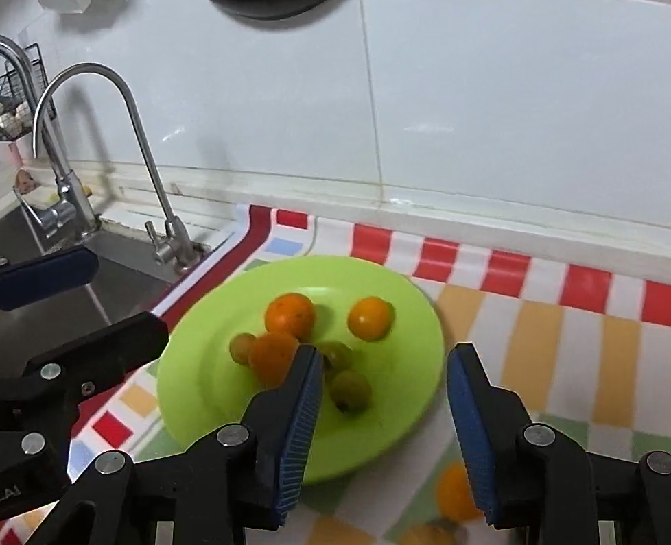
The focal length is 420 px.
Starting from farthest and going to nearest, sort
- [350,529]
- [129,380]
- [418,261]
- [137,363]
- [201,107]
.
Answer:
[201,107] > [418,261] > [129,380] > [350,529] > [137,363]

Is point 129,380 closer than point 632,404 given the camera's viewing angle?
No

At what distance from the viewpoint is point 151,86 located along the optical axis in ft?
1.541

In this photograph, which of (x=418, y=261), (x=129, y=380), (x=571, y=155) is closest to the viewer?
(x=571, y=155)

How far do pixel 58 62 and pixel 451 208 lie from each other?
68.6cm

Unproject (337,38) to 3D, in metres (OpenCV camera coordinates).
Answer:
(-0.002, -0.199, 0.321)

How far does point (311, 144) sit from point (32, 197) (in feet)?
2.579

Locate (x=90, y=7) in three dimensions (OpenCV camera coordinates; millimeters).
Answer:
(-358, -356, 433)

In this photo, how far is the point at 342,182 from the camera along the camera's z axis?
1.372ft

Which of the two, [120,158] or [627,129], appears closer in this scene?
[627,129]

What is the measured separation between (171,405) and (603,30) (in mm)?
408

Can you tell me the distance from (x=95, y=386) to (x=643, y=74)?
35.5cm

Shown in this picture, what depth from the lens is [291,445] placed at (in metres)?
0.083

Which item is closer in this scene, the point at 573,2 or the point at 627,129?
the point at 573,2

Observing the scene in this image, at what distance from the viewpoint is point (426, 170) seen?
36.3cm

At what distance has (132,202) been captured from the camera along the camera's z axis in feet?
2.029

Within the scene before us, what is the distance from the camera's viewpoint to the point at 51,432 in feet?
0.298

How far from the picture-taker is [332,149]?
39.9cm

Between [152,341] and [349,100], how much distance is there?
29.4cm

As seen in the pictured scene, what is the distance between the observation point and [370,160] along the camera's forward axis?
1.267 ft

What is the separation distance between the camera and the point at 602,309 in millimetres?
299

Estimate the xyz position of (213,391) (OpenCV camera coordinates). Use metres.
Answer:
(-0.094, 0.090, 0.303)

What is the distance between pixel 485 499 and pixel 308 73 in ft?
1.213
